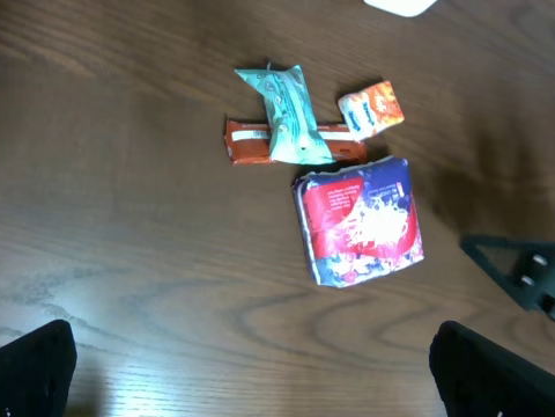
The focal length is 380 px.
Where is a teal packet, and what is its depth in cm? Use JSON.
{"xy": [300, 146], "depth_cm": 37.8}
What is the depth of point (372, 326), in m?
0.482
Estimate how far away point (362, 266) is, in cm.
41.0
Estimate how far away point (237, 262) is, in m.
0.422
